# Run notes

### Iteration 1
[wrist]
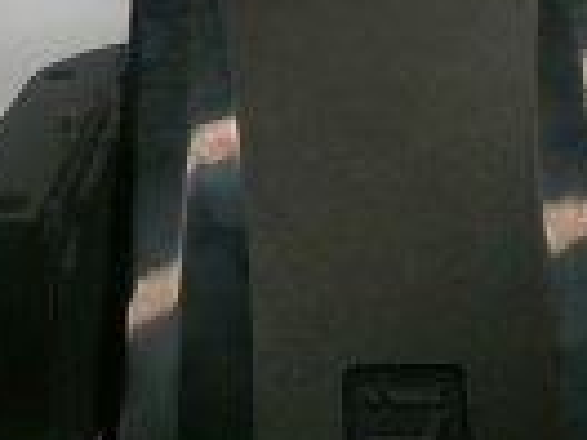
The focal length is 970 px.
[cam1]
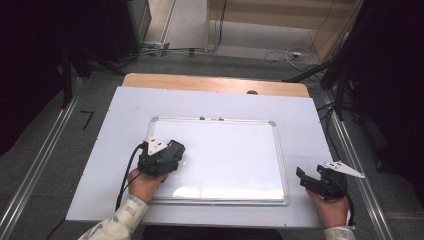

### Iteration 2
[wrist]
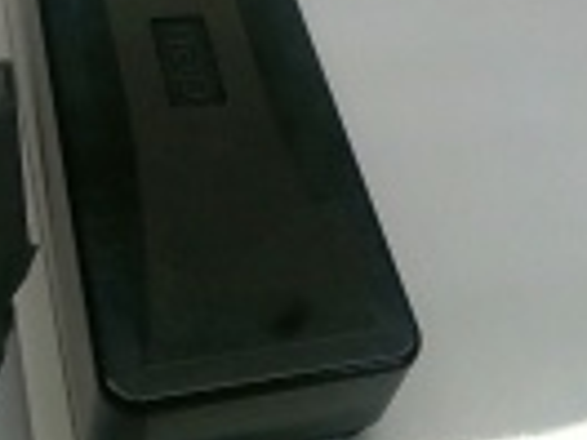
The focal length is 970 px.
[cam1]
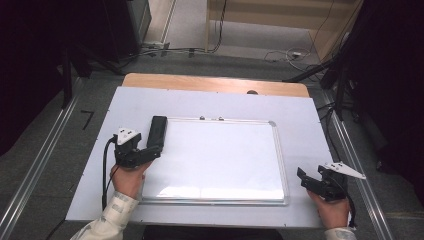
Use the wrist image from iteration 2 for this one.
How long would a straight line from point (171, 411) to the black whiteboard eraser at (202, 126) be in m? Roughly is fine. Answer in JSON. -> {"value_m": 0.05}
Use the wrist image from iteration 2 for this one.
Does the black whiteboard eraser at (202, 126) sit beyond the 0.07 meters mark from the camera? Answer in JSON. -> {"value": true}
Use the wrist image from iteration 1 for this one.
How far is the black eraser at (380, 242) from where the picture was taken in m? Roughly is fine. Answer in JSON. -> {"value_m": 0.08}
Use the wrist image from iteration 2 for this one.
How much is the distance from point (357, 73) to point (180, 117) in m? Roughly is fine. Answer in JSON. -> {"value_m": 0.07}
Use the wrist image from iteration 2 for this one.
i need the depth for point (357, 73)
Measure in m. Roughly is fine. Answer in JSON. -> {"value_m": 0.22}
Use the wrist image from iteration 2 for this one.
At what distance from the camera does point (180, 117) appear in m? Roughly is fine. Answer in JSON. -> {"value_m": 0.17}
